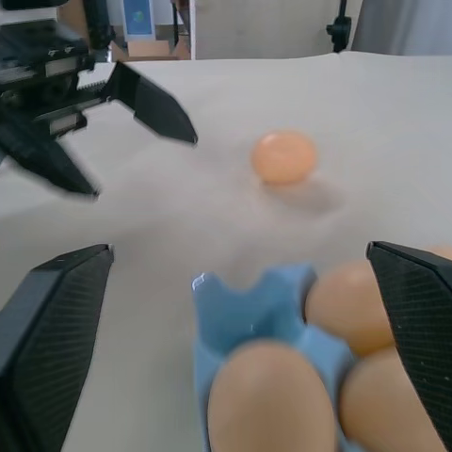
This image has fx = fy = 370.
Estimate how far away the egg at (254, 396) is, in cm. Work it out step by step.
True span ≈ 4.5 cm
Endpoints: (209, 396), (328, 396)
Span in the image = 328 - 209 = 119 px
Depth = focal length × true span / span in the image = 370 × 4.5 / 119 = 14.0 cm
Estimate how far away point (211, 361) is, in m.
0.16
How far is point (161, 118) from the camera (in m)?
0.23
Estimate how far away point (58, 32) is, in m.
0.21
